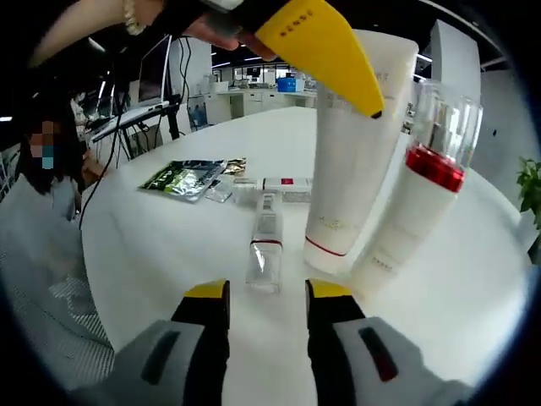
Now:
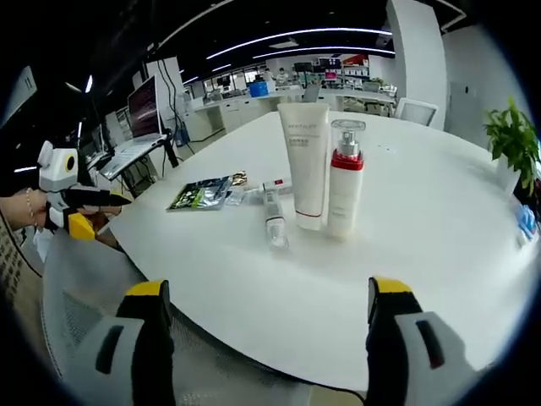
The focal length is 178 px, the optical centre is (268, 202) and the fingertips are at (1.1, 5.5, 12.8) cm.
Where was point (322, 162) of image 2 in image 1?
[385, 156]
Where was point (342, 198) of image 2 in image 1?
[400, 237]
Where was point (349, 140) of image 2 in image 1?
[447, 123]
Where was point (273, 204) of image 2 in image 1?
[270, 215]
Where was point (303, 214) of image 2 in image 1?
[317, 245]
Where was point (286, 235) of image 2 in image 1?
[279, 273]
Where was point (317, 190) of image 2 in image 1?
[355, 210]
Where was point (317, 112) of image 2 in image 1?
[394, 53]
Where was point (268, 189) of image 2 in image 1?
[268, 190]
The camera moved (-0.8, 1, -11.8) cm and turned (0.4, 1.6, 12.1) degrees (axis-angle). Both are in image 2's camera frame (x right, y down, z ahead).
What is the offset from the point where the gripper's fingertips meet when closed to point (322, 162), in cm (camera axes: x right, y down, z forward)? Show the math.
Match in image 1: (385, 156)
Lens distortion: too large to triangulate
Depth ≈ 20.0 cm
Right of the camera ≈ 6.4 cm
Down from the camera ≈ -4.7 cm
From the fingertips = (right, down, depth) - fingertips = (6.4, -4.7, 20.0) - (1.1, 5.5, 12.8) = (5.3, -10.2, 7.2) cm
Between the fingers? no
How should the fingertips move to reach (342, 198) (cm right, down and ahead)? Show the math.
Match in image 1: (400, 237)
Lens distortion: too large to triangulate
Depth ≈ 20.1 cm
Right of the camera ≈ 8.9 cm
Down from the camera ≈ -0.5 cm
From the fingertips = (right, down, depth) - fingertips = (8.9, -0.5, 20.1) - (1.1, 5.5, 12.8) = (7.8, -6.0, 7.3) cm
Between the fingers? no
